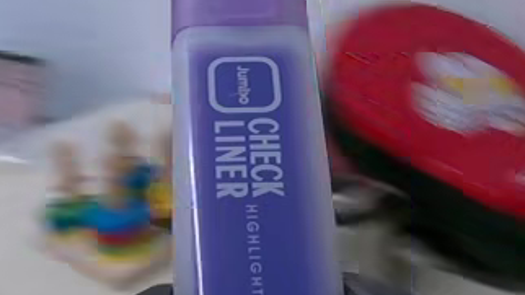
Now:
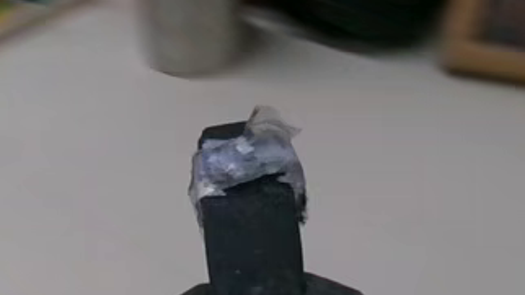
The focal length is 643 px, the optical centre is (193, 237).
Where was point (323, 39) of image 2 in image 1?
[472, 276]
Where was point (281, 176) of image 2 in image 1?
moved
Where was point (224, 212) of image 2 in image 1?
moved
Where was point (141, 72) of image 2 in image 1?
out of view
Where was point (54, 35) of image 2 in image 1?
hidden
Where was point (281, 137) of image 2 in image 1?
moved
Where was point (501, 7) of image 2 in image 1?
out of view
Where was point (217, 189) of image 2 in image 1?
moved
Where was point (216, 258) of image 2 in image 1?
on the gripper
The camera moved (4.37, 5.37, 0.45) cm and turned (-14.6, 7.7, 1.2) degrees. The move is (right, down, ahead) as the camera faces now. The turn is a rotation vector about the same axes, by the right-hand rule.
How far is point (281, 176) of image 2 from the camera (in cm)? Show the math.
In image 1: it moved, so can't triangulate
Depth by eye ≈ 9.9 cm
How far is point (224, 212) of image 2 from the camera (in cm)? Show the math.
In image 1: it moved, so can't triangulate
Depth by eye ≈ 9.6 cm
